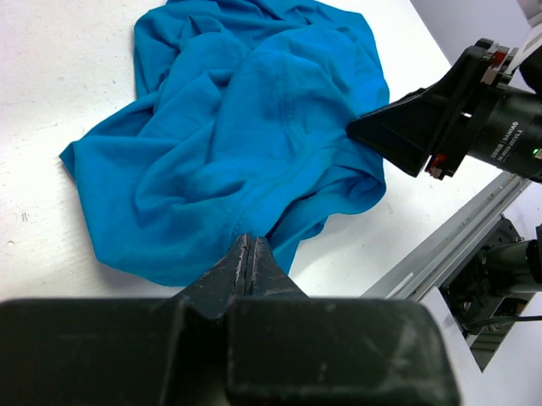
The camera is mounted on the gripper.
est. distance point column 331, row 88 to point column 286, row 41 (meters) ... 0.075
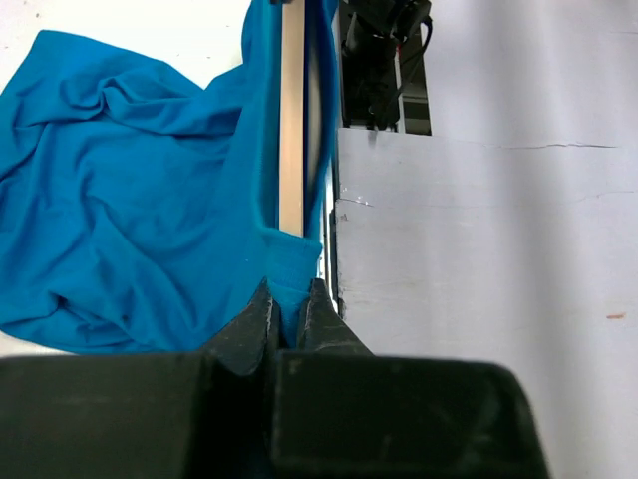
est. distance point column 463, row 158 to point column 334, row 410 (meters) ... 0.511
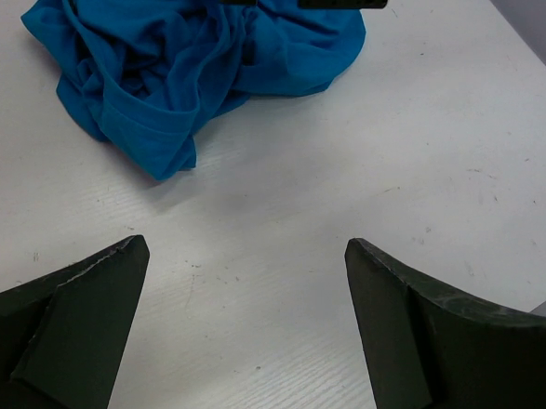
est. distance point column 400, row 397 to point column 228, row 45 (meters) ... 0.285
